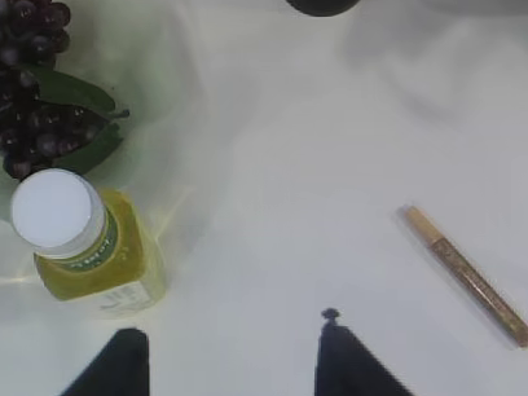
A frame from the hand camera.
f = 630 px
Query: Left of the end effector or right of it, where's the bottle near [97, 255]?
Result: Left
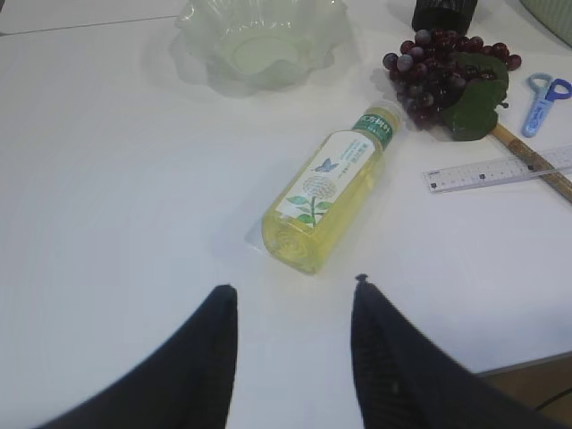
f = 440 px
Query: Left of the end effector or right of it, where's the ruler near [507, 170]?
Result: Right
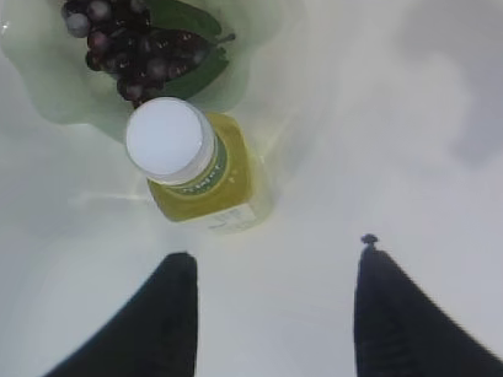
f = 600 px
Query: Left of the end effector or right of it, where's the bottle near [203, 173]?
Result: Left
